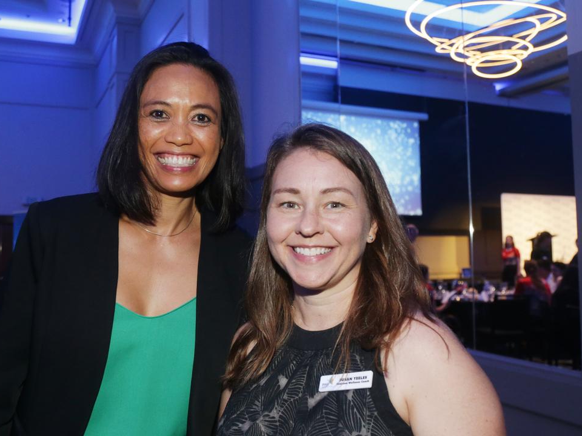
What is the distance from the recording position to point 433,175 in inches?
136

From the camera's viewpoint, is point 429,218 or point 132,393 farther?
point 429,218

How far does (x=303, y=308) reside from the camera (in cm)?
151

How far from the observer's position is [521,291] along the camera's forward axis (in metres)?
2.68

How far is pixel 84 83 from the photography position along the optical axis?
9.68 m

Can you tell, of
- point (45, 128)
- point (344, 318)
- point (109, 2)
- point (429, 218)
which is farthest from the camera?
point (45, 128)

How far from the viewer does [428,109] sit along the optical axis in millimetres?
3456

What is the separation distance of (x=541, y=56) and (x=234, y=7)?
222cm

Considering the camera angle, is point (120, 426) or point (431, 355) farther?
point (120, 426)

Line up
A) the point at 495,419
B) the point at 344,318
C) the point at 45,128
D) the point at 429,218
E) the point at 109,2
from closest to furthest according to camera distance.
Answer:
the point at 495,419 < the point at 344,318 < the point at 429,218 < the point at 109,2 < the point at 45,128

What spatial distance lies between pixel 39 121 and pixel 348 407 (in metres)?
9.45

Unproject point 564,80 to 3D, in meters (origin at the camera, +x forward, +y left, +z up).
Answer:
(2.40, -1.12, 0.56)

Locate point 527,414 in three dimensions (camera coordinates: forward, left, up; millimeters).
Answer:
(2391, -967, -806)

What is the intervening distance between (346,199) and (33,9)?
8.71 metres

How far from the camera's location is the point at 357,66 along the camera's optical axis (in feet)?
13.0

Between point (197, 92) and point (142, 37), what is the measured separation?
5.74 meters

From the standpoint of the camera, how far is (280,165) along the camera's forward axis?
146cm

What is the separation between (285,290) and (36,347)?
68 cm

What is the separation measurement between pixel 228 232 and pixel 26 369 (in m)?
0.72

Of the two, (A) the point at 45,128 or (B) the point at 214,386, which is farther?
(A) the point at 45,128

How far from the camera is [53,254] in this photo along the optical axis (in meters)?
1.47

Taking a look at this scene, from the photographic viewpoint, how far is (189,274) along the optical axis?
1681 millimetres

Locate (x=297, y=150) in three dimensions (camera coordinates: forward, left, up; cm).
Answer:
(144, -2, 17)
